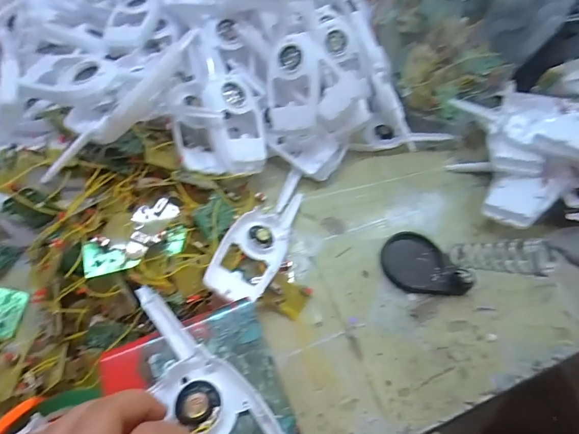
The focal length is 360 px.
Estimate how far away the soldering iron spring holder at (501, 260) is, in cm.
30.2
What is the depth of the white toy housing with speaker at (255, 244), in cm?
36.6
